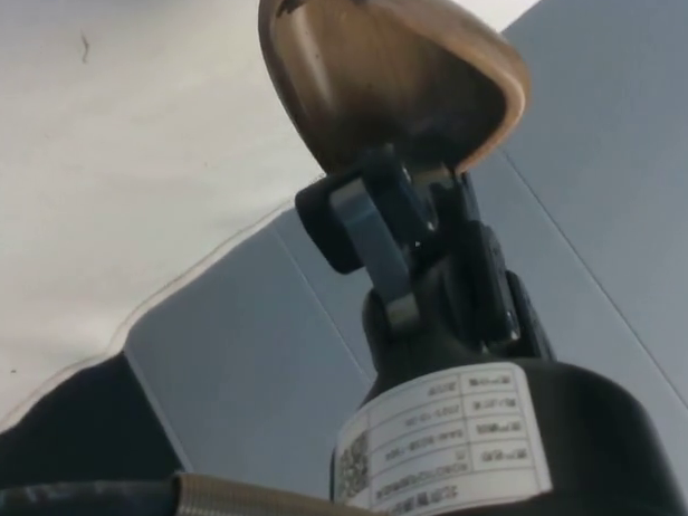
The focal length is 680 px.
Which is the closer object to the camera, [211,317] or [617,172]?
[617,172]

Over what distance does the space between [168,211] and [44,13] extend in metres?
0.202

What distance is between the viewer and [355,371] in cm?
125.4

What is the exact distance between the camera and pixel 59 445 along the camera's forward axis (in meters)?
1.343

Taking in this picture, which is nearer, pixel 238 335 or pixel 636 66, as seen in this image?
pixel 636 66

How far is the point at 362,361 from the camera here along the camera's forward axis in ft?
4.071

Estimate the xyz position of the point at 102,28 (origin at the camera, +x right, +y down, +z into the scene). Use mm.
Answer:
(-94, -89, 269)

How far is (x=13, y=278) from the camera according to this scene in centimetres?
40.6

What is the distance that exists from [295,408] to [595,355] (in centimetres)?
55.5

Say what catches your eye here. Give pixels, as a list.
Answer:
- cup (389, 86)

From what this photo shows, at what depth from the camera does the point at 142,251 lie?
1.550ft

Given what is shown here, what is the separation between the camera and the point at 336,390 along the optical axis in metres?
1.271

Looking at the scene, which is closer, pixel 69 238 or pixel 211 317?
pixel 69 238

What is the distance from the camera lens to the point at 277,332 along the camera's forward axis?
1.299 metres

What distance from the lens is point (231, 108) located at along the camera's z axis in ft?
1.225

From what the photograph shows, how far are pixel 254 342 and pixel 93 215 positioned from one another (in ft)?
3.107

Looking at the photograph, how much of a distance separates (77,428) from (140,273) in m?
1.006

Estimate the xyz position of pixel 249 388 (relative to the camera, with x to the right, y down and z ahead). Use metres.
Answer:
(-0.186, 0.256, 1.333)
